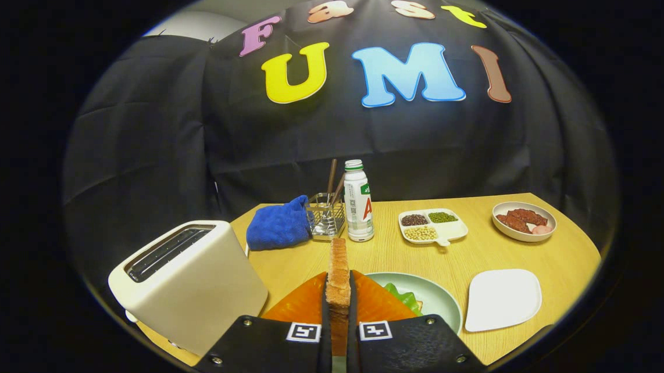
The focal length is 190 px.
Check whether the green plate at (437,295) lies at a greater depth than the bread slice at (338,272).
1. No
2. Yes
2
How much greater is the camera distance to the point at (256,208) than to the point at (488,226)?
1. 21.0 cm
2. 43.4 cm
2
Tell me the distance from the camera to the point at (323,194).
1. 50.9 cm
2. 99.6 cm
1
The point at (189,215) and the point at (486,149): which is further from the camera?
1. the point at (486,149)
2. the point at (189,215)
2
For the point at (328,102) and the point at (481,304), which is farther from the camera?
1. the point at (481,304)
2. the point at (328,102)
2
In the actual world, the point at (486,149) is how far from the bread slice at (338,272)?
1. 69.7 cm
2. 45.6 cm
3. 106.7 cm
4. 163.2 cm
1
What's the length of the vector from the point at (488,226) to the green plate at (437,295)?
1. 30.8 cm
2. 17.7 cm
1
